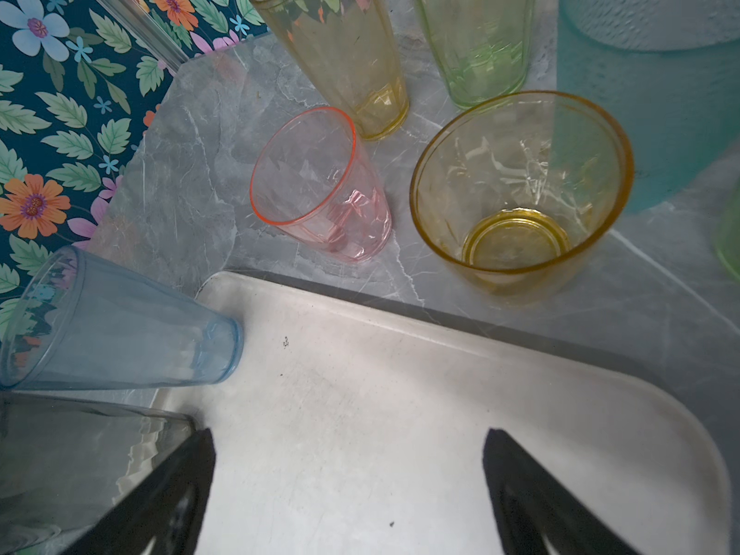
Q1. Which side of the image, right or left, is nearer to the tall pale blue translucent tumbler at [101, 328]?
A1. left

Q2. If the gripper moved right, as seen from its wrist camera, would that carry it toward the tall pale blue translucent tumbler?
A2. no

